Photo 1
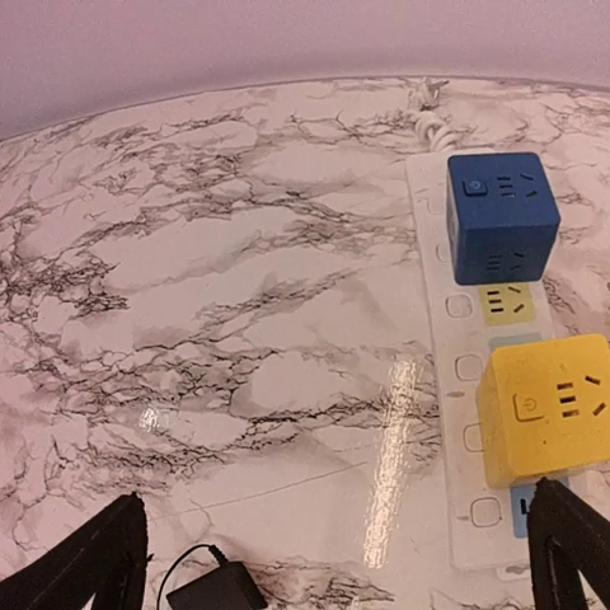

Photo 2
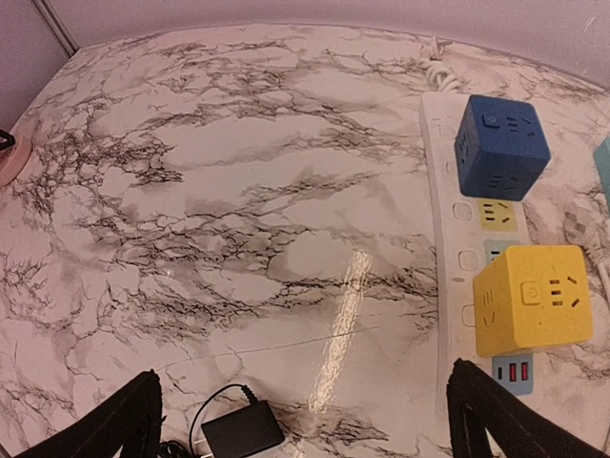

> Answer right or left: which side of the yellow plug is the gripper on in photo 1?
left
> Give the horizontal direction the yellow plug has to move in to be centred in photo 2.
left
